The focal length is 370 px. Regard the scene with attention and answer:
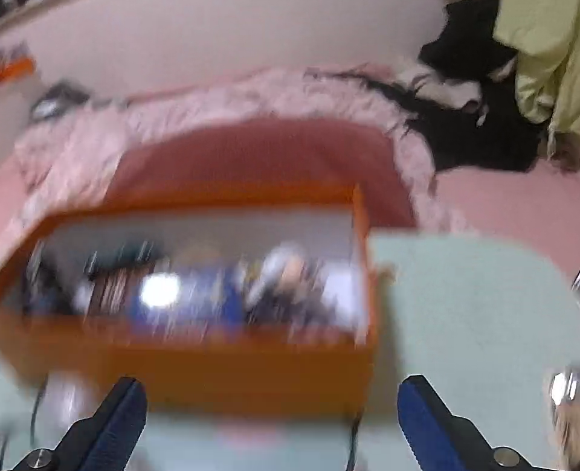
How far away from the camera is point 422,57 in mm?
1148

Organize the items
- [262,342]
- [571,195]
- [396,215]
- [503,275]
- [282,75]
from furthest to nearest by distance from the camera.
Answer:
1. [282,75]
2. [571,195]
3. [396,215]
4. [503,275]
5. [262,342]

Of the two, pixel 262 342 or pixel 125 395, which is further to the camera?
pixel 262 342

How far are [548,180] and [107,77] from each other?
1.54 m

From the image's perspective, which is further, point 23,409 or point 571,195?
point 571,195

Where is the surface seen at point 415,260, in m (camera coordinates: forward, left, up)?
(0.280, -0.098, -0.018)

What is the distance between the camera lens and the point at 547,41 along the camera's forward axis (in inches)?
24.51

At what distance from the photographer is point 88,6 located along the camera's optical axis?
3.565 feet

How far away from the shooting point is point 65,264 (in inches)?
10.88

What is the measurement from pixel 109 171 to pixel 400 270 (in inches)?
23.63

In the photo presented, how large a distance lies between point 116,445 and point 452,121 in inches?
41.68

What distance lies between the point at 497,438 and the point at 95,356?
214 millimetres

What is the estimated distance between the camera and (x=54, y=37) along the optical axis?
45.01 inches

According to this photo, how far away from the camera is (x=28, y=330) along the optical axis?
0.497ft

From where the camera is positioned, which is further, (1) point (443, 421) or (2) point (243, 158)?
(2) point (243, 158)

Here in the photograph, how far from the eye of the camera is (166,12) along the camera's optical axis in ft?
3.73

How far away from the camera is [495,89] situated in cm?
93.4

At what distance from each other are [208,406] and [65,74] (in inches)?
62.94

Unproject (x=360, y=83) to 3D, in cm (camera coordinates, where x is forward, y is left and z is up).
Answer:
(112.4, -23.1, 49.6)

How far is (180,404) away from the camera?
0.18 m

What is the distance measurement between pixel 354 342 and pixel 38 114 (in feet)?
5.10

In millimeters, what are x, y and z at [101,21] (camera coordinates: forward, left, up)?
(1133, 704, 856)

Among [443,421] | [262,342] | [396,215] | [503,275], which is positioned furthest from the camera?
[396,215]
